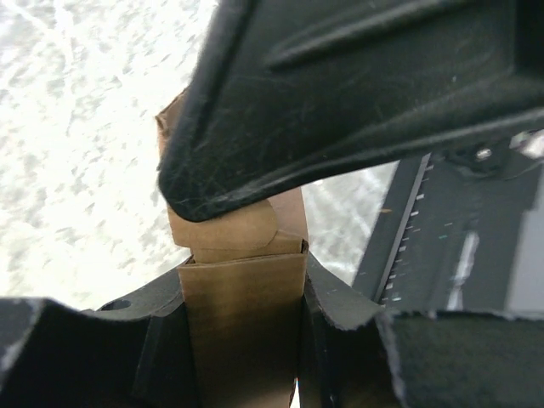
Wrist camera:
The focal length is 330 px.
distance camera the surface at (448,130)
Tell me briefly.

About 59 mm from the camera.

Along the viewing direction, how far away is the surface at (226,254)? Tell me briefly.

Maybe 78 mm.

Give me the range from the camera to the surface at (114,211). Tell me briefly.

About 330 mm.

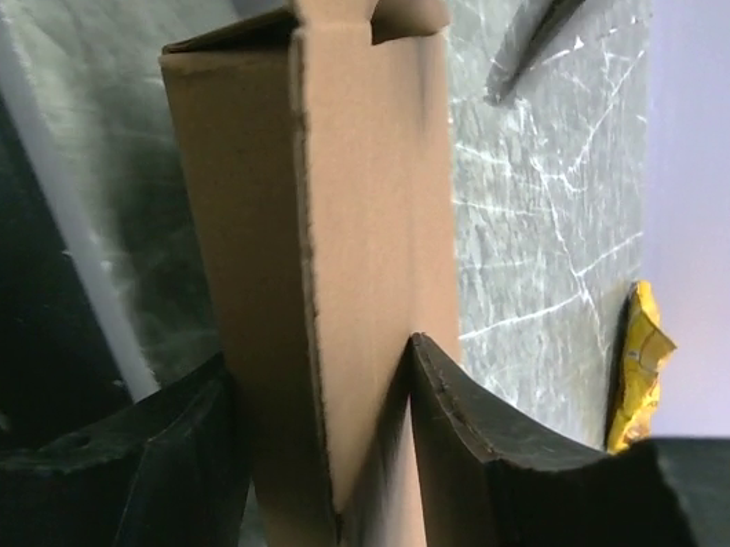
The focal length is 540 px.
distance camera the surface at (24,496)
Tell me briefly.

About 46 mm from the camera.

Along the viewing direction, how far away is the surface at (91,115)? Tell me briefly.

Maybe 132 mm.

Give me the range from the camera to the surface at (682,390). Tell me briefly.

About 804 mm.

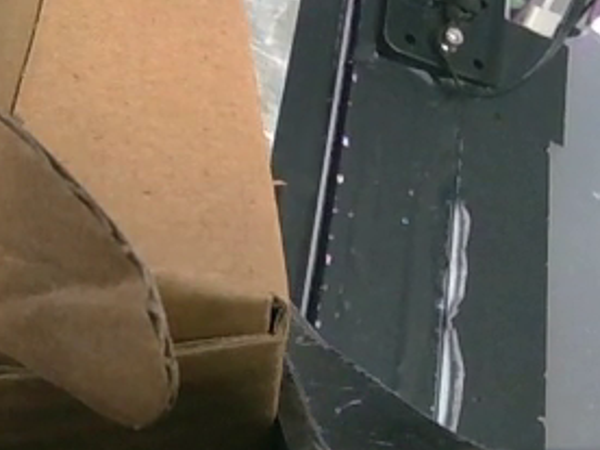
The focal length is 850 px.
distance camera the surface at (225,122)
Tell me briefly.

About 101 mm from the camera.

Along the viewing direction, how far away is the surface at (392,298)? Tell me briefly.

Maybe 398 mm.

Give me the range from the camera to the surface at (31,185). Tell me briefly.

About 71 mm.

